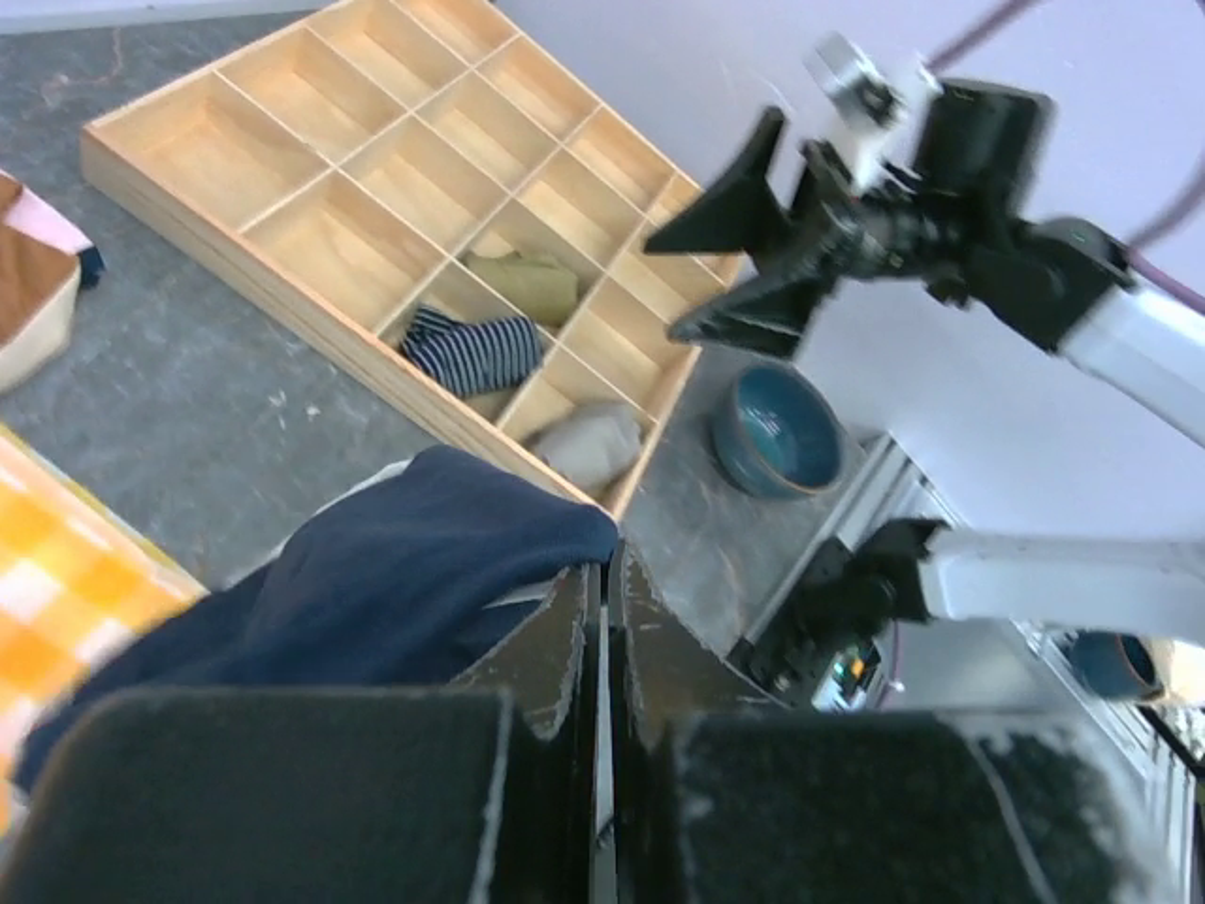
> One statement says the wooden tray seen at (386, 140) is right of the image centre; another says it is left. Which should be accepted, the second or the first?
the second
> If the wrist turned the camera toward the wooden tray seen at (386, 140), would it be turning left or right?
left
